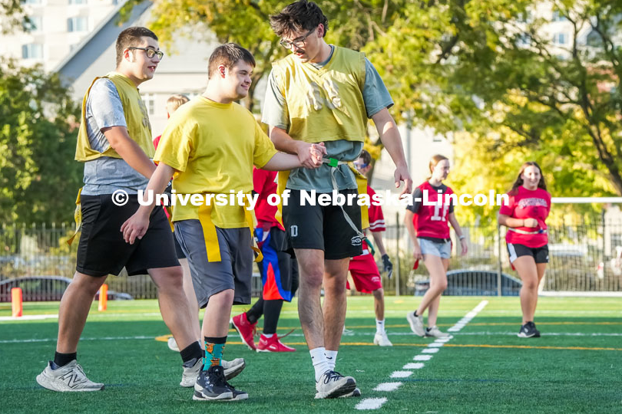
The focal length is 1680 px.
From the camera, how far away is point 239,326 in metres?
15.5

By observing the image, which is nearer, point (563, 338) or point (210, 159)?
point (210, 159)

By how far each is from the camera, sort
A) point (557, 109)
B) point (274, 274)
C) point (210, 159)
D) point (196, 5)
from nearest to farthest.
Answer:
1. point (210, 159)
2. point (274, 274)
3. point (196, 5)
4. point (557, 109)

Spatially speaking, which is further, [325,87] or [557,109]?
[557,109]

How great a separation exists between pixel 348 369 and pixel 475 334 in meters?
6.43

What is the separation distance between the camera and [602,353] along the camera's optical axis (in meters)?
14.4

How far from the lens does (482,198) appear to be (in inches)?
2159

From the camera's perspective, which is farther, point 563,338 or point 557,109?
point 557,109

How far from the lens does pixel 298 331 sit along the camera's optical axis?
1951 centimetres

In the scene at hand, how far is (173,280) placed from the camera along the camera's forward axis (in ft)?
33.0

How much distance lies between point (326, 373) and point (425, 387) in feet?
3.55

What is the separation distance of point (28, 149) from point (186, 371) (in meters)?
58.4

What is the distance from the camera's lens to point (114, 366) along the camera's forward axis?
13.0m

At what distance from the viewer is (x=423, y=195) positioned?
59.5 ft

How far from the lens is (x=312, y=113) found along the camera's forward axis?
9778 mm

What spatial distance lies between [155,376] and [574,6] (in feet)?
123

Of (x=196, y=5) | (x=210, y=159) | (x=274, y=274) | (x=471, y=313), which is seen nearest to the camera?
(x=210, y=159)

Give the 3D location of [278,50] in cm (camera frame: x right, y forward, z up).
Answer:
(-90, 4646, 434)

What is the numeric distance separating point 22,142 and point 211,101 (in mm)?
59068

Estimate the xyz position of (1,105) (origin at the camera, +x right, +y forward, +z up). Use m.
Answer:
(-12.26, 66.57, 4.03)

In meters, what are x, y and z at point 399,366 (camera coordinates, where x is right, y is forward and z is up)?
(0.66, 12.44, -1.18)

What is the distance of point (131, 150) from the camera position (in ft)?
31.7

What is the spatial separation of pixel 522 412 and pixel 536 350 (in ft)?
22.1
